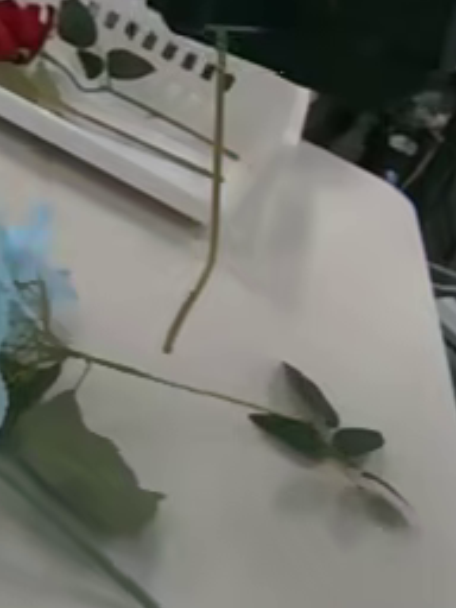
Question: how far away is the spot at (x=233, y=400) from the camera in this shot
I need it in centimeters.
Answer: That's 68 cm.

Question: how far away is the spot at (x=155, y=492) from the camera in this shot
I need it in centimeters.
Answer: That's 54 cm.

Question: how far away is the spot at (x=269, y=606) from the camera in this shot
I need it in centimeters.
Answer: That's 54 cm.

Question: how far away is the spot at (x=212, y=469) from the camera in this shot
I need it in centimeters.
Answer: That's 61 cm.

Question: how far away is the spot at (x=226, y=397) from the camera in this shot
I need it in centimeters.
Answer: That's 68 cm.

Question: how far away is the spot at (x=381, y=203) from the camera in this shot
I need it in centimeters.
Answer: That's 115 cm.

